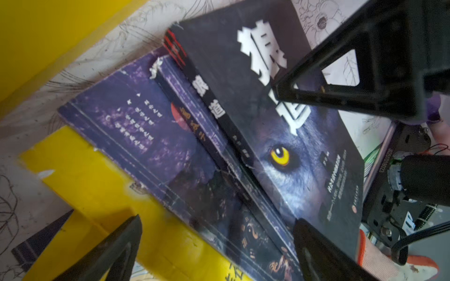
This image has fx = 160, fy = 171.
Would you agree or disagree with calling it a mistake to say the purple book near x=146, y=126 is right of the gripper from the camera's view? Agree
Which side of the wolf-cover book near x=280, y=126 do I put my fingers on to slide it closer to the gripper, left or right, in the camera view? Right
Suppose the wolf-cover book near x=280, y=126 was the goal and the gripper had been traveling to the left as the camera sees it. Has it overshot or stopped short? Overshot
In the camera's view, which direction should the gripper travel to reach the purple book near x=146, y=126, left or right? Left
